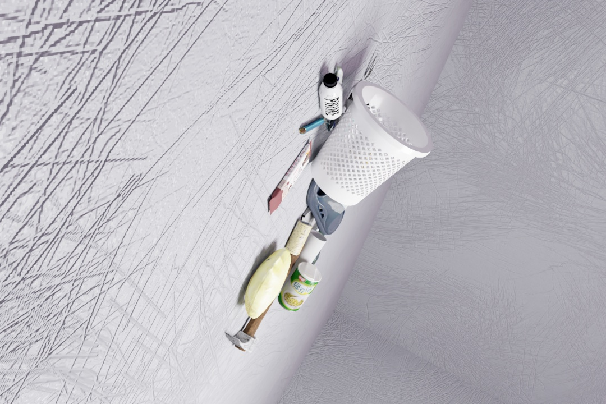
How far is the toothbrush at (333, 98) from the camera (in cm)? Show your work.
Edges: (330, 72), (331, 130)
Real size across the line of sight ≈ 11.4 cm
Size in the image = √((331 − 330)² + (130 − 72)²) = 58 px
Focal length ≈ 510 px
Depth = focal length × real size ÷ size in the image = 510 × 11.4 ÷ 58 = 100.2 cm
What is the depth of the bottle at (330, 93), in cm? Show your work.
Edges: (329, 72), (333, 119)
Real size across the line of sight ≈ 8.5 cm
Size in the image = √((333 − 329)² + (119 − 72)²) = 47 px
Depth = focal length × real size ÷ size in the image = 510 × 8.5 ÷ 47 = 92.2 cm
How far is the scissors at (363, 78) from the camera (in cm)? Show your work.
Edges: (377, 56), (344, 106)
Real size across the line of sight ≈ 13.7 cm
Size in the image = √((377 − 344)² + (106 − 56)²) = 60 px
Depth = focal length × real size ÷ size in the image = 510 × 13.7 ÷ 60 = 116.5 cm
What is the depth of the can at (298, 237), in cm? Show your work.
Edges: (306, 221), (290, 254)
Real size across the line of sight ≈ 8.8 cm
Size in the image = √((306 − 290)² + (254 − 221)²) = 37 px
Depth = focal length × real size ÷ size in the image = 510 × 8.8 ÷ 37 = 121.3 cm
